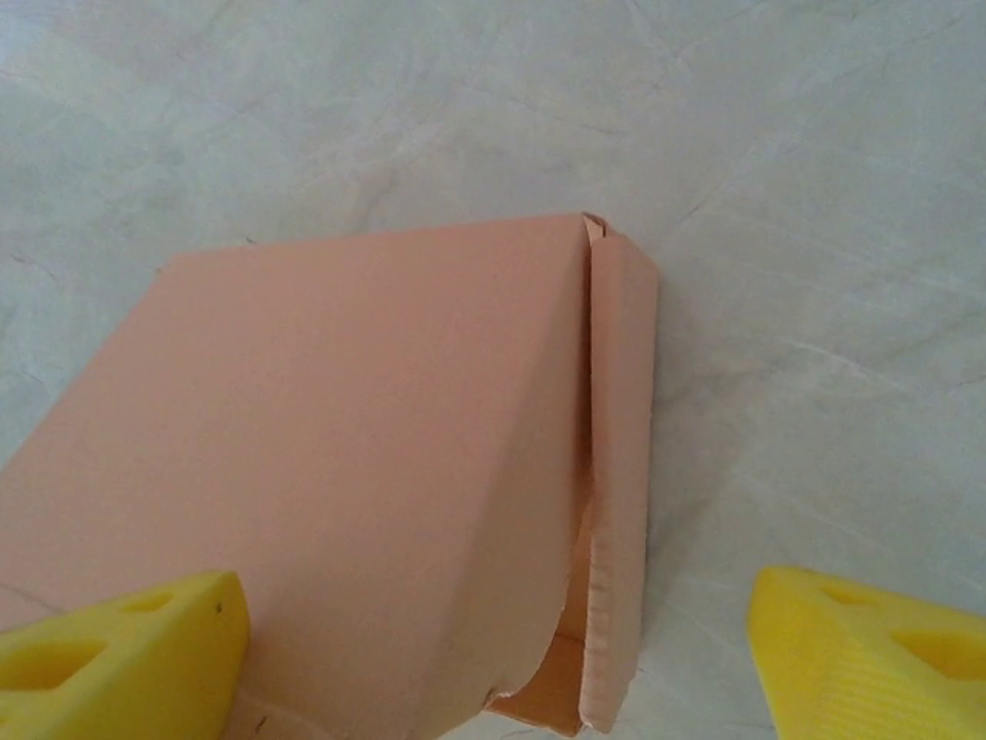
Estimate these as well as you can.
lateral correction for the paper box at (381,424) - left
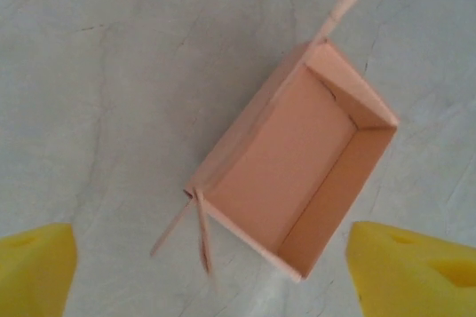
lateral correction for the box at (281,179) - right
